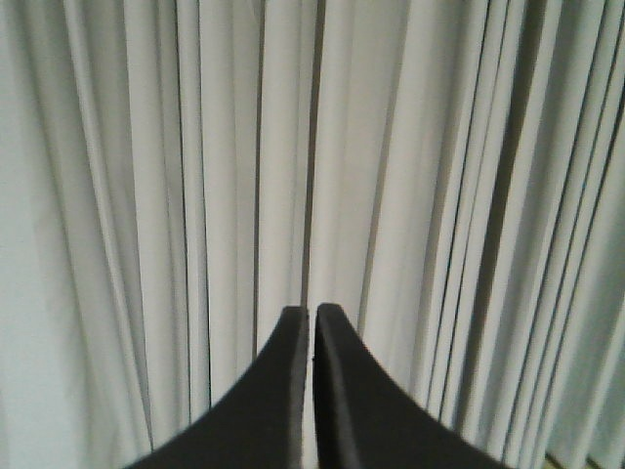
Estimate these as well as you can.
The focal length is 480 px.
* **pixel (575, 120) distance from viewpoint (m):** 0.953
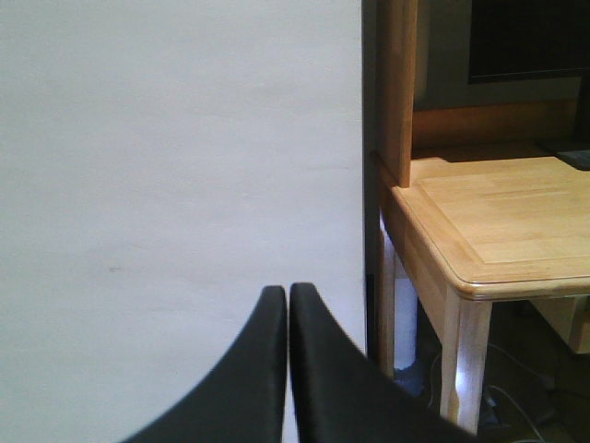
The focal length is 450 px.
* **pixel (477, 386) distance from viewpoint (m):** 0.573
